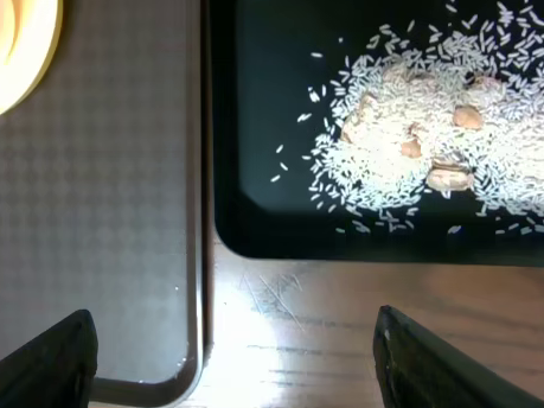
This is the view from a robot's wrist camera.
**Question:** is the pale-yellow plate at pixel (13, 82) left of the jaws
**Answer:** Yes

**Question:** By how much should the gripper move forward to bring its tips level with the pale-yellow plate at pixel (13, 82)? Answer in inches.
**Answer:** 8.9in

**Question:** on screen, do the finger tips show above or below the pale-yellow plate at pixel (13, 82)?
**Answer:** Below

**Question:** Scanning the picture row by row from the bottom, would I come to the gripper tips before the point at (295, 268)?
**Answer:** Yes

